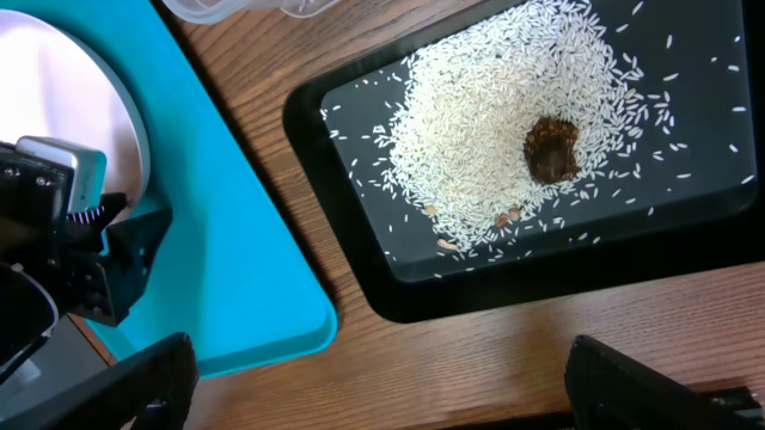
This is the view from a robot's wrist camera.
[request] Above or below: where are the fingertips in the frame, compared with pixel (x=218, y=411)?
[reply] above
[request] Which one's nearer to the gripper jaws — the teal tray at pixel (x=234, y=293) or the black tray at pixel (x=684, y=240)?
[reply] black tray
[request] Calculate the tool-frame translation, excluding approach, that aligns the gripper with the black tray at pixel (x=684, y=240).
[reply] 0.200 m right, 0.050 m down
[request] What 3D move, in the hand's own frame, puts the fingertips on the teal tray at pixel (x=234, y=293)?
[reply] 0.144 m left, 0.158 m down, 0.241 m forward
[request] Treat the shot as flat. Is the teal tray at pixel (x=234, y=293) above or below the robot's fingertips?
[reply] above
